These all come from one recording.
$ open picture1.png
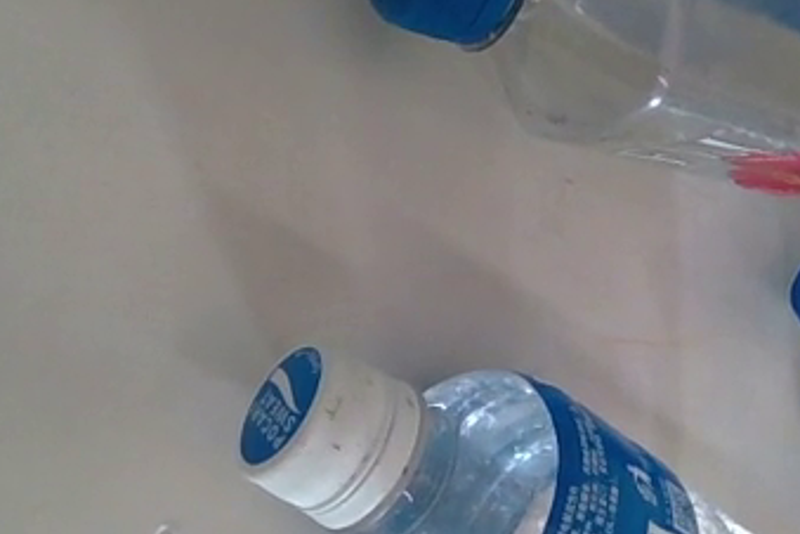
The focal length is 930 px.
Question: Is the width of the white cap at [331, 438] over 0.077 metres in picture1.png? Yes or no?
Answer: no

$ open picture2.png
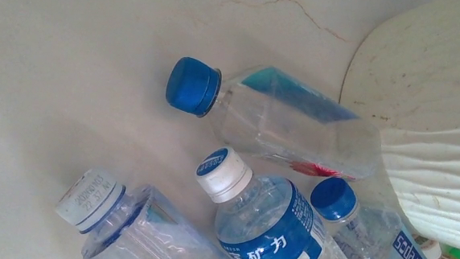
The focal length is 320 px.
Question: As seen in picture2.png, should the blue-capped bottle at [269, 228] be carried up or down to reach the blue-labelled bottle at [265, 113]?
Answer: up

